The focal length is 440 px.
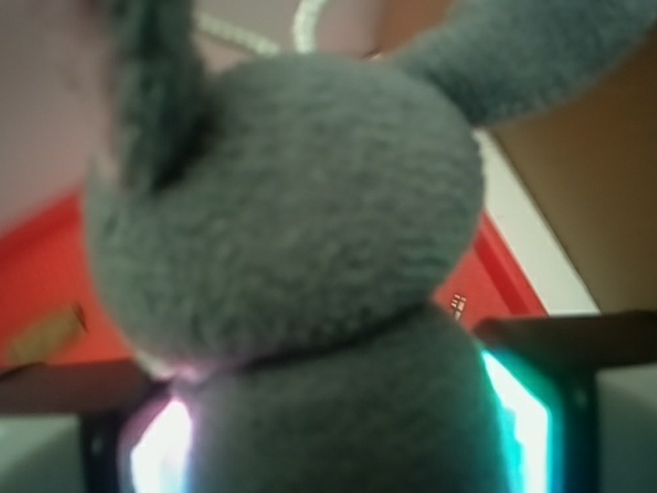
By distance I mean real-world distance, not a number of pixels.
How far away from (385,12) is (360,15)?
0.03 meters

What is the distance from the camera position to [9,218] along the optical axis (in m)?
0.31

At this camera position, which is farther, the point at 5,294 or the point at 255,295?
the point at 5,294

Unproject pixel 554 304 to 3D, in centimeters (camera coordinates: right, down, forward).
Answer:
(18.0, 4.7, 34.1)

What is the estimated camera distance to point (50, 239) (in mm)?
321

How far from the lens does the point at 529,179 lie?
0.35m

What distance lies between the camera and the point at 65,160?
31.1 centimetres

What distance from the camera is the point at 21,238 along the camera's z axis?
0.32 m

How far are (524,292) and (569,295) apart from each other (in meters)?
0.04

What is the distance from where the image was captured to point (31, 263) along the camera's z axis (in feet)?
1.05

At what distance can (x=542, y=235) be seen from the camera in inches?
13.86

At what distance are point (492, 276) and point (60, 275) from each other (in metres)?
0.33

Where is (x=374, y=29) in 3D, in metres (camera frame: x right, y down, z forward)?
(0.041, -0.195, 0.382)

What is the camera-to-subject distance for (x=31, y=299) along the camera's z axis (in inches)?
12.45

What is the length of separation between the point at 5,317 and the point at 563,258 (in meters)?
0.44
